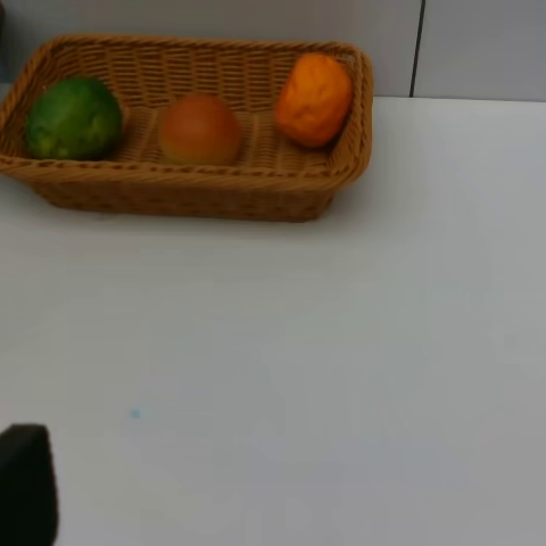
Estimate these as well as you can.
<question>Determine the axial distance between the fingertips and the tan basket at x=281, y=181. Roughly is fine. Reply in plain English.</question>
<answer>Roughly 38 cm.</answer>
